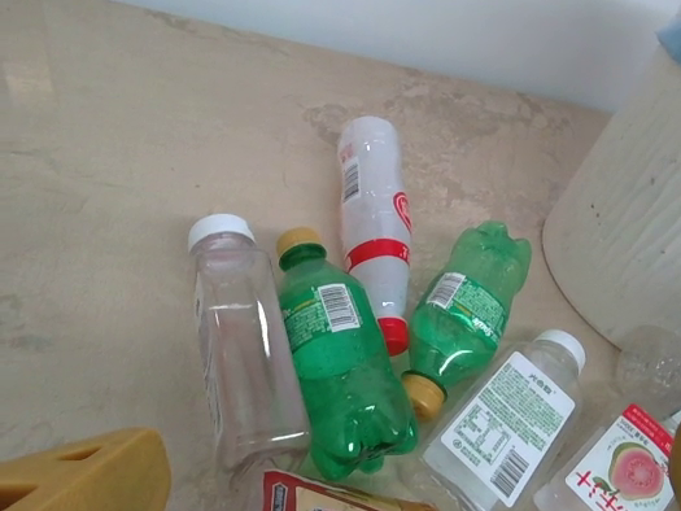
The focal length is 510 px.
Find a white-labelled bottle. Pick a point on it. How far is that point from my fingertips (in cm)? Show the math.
Where the fingertips would meet: at (414, 445), depth ≈ 9.4 cm
White-labelled bottle: at (376, 226), depth ≈ 36.8 cm
Ahead = object depth - fingertip depth = 36.8 - 9.4 = 27.4 cm
Right of the fingertips ≈ -2.5 cm
Down from the fingertips ≈ -6.0 cm
Distance = √(ahead² + right² + down²) = √(27.4² + (-2.5)² + (-6.0)²) = 28.2 cm
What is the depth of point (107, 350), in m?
0.289
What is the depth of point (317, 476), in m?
0.281
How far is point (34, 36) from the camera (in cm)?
43.7
